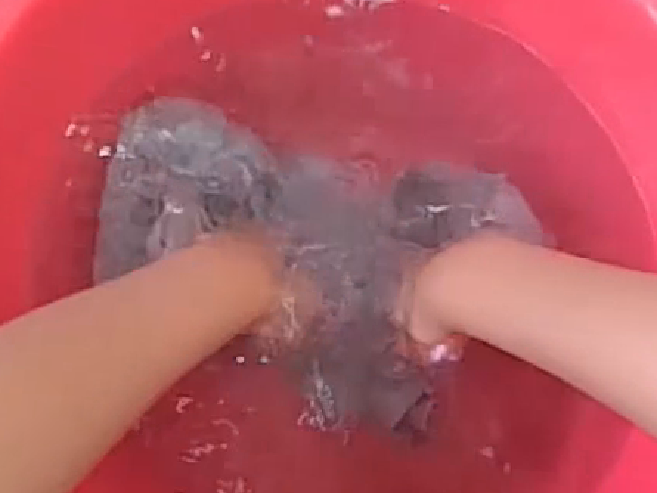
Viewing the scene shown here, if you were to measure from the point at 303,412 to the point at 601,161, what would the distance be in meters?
0.20

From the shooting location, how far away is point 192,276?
1.322 ft

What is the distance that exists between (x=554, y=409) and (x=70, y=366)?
0.22 meters

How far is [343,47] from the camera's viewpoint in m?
0.49

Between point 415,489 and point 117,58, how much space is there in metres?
0.27

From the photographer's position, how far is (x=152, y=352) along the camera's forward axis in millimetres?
358

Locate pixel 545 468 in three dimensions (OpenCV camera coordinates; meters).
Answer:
(0.100, 0.103, 0.409)

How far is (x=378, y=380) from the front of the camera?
429 millimetres

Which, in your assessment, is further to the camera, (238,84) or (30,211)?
(238,84)

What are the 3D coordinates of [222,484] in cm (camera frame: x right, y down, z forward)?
(-4.9, 10.9, 40.3)

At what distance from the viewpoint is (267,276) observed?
1.400 ft

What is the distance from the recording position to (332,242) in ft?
1.39

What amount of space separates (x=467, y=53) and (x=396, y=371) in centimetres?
17.7

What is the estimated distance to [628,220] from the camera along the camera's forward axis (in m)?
0.46

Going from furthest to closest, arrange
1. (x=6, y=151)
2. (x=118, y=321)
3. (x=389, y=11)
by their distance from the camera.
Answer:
(x=389, y=11) > (x=6, y=151) > (x=118, y=321)

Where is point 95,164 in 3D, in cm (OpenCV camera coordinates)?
(-12.7, -4.5, 47.7)

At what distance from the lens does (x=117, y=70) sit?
46.5 centimetres

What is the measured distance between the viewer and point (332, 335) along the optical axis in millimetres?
428

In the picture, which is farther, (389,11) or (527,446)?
(389,11)

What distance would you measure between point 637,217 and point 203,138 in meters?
0.23

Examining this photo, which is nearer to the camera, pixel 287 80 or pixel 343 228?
pixel 343 228

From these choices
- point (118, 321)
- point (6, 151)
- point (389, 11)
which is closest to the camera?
point (118, 321)
